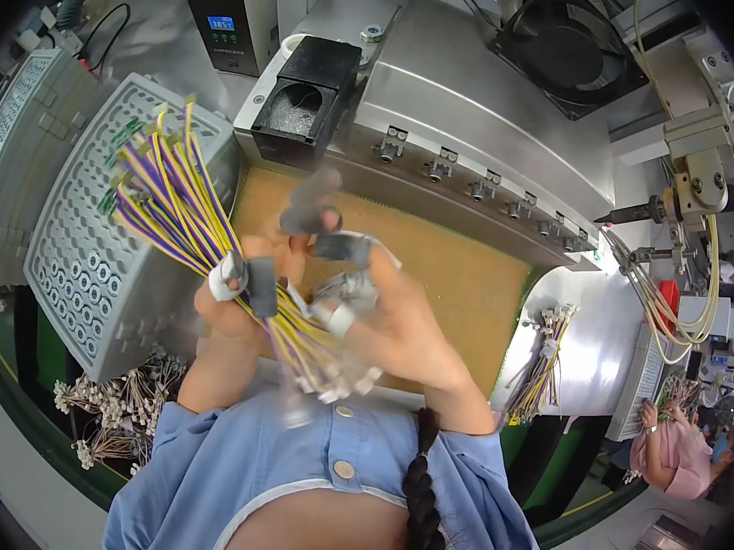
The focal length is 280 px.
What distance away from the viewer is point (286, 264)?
0.204 m

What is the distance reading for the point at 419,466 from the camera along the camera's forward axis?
0.655ft

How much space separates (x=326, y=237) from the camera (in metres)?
0.184

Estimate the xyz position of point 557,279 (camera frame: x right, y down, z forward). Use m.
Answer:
(0.418, 0.007, 0.515)

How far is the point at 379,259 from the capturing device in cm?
18.6

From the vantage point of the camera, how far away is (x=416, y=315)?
18.6 centimetres

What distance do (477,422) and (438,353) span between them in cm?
15.0

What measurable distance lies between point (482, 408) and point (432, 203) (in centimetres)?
26.4

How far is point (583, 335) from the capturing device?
531 millimetres

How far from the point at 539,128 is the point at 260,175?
37.4 centimetres

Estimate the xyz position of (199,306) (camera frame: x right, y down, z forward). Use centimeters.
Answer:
(-11.0, 2.0, 16.0)

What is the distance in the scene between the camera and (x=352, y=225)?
0.370 meters

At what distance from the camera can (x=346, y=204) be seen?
36.2 centimetres

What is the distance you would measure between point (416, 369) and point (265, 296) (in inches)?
4.60

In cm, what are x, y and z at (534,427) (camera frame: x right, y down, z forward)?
(61.4, 55.0, 77.5)

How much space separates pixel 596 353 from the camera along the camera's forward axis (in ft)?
1.747

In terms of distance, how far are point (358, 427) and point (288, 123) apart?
0.294 meters
